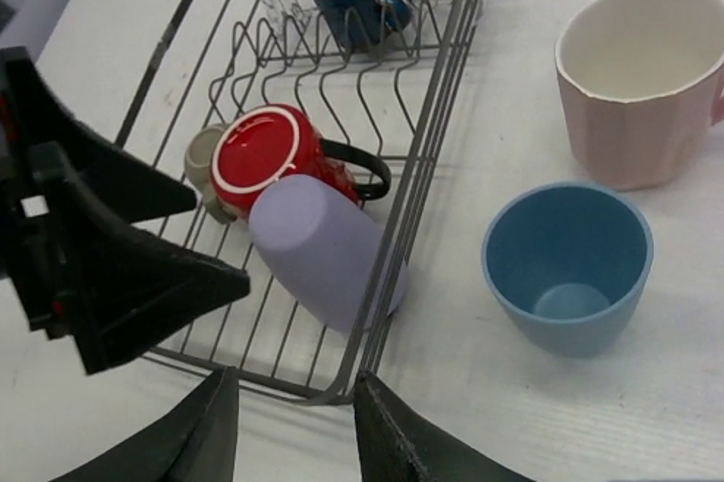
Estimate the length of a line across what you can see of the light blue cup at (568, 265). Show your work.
True span ~ 7.8 cm
Edges: (490, 226), (638, 300)
Apparent span = sqrt((638 - 490)**2 + (300 - 226)**2) = 165 px
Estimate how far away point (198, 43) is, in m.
0.657
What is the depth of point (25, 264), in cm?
23.5
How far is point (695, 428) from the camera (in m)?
0.315
